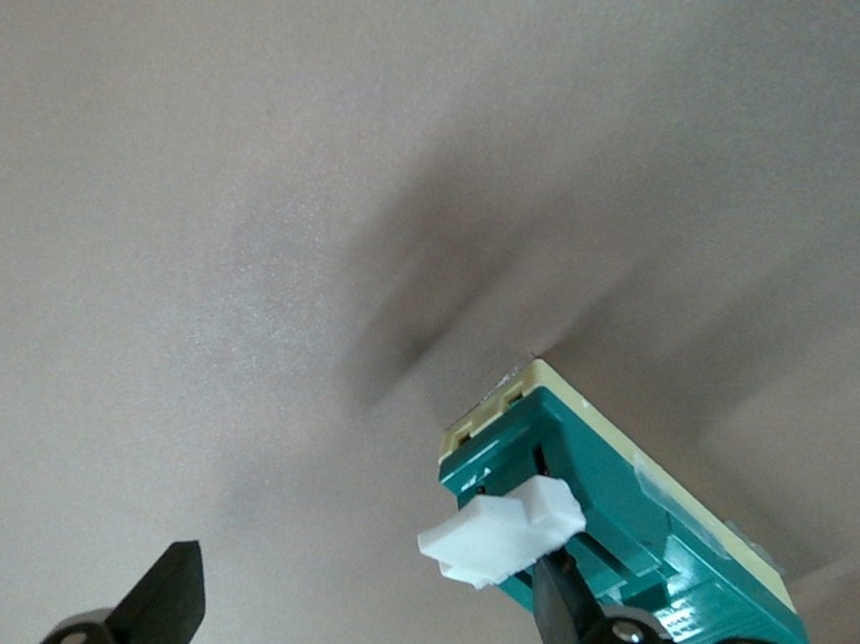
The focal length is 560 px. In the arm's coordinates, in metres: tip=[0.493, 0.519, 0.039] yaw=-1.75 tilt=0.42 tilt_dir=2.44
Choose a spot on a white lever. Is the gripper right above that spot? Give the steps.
White lever: pixel (503, 531)
Going straight down, the gripper lands at: (396, 463)
Offset right in the image ≈ 0.038 m
Offset up in the image ≈ 0.028 m (measured parallel to the ground, though from here the point appears below the landing spot)
Image right, in the arm's axes = (cos(yaw), sin(yaw)) = (cos(-1.75), sin(-1.75)) = (-0.178, -0.984)
Image up, in the arm's axes = (-sin(yaw), cos(yaw)) = (0.984, -0.178)
Move = offset right × image right + offset up × image up = 0.038 × (-0.178, -0.984) + 0.028 × (0.984, -0.178) = (0.021, -0.042) m
Target = tip + move = (0.493, 0.519) + (0.021, -0.042) = (0.514, 0.477) m
Length of the move = √(0.021² + (-0.042)²) = 0.047 m
Lined up (within 0.02 m)? 0.047 ≥ 0.02, so no
